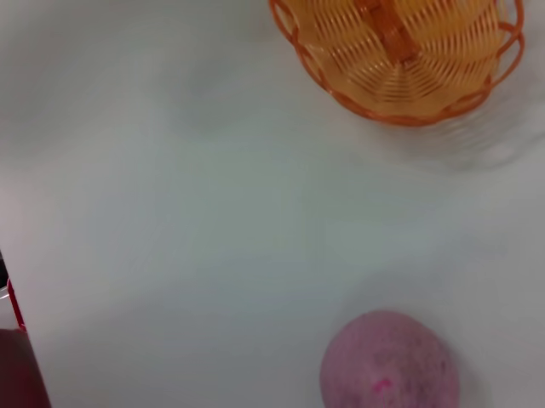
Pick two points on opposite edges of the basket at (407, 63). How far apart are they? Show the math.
True size ≈ 12.7 cm
Opposite edges: (302, 62), (518, 62)
Size in the image = 518 - 302 = 216 px
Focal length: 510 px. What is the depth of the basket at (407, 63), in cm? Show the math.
Depth = focal length · true size / size in the image = 510 · 12.7 / 216 = 30.0 cm
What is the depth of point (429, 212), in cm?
29.0
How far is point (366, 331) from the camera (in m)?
0.255
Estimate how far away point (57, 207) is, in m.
0.325
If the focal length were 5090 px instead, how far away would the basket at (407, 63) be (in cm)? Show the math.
Depth = focal length · true size / size in the image = 5090 · 12.7 / 216 = 299.3 cm
